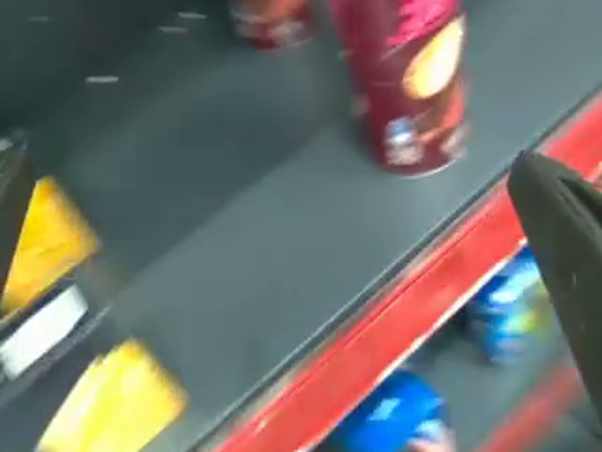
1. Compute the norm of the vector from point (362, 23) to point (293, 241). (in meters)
0.14 meters
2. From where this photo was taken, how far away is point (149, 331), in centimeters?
37 centimeters
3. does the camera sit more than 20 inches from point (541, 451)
yep
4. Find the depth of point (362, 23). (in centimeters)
32 centimeters
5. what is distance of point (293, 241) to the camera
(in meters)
0.39 meters
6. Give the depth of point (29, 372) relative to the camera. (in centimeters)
24 centimeters
